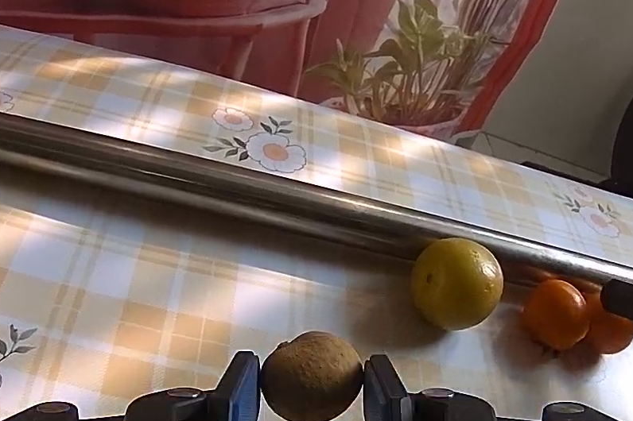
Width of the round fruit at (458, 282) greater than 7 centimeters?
no
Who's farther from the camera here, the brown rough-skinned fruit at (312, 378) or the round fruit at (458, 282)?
the round fruit
